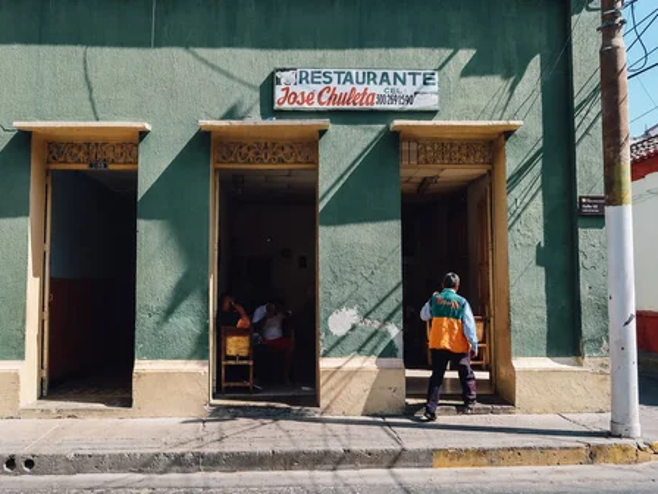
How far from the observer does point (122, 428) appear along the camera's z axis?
660 centimetres

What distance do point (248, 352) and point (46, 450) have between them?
2.88m

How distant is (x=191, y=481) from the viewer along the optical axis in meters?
5.48

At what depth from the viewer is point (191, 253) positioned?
731 centimetres

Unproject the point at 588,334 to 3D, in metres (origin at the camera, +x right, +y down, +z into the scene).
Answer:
(3.14, 1.06, 7.59)

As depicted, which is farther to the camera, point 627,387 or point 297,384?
point 297,384

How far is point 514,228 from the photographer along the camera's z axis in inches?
303

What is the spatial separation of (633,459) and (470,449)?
5.39ft

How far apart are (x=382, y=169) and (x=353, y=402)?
9.28ft

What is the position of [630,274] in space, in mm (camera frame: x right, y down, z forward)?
(3109, 280, 6484)

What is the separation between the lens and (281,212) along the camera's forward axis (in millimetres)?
14491

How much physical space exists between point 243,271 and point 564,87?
8.57m

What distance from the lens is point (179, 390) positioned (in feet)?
23.3

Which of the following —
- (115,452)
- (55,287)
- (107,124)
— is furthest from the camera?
(55,287)

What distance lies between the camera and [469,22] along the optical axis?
7828 mm

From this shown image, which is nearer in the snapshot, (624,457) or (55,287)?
(624,457)

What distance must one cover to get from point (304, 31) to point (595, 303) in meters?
4.90

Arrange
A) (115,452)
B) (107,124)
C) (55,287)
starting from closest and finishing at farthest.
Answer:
1. (115,452)
2. (107,124)
3. (55,287)

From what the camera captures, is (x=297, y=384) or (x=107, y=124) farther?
(x=297, y=384)

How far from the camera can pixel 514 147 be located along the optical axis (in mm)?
7763

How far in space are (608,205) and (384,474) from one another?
364cm

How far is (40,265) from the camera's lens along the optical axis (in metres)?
7.59

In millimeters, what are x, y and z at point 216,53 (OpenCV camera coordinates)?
(-1401, -2406, 7545)
